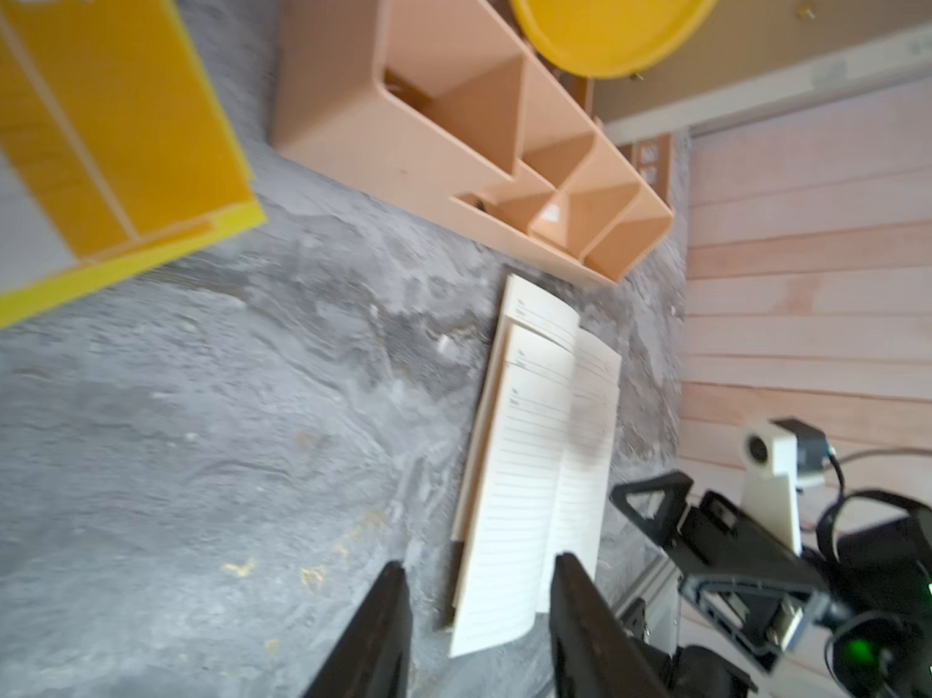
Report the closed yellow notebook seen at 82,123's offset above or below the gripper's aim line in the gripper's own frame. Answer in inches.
3.4 in up
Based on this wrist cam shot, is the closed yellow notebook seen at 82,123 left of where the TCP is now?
yes
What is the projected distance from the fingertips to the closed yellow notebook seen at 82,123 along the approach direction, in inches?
3.2 in
